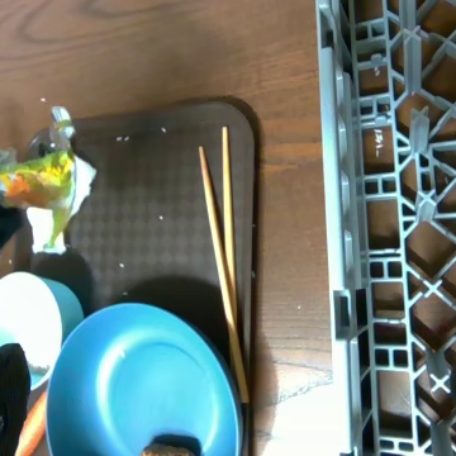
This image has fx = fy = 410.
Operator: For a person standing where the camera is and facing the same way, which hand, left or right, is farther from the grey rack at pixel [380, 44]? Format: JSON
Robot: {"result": "left"}
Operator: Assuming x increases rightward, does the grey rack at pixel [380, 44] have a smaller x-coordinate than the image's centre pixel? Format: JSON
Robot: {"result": "no"}
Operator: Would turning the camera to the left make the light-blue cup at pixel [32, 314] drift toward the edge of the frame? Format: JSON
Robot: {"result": "no"}
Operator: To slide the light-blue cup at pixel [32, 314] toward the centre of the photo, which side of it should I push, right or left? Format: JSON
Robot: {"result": "left"}
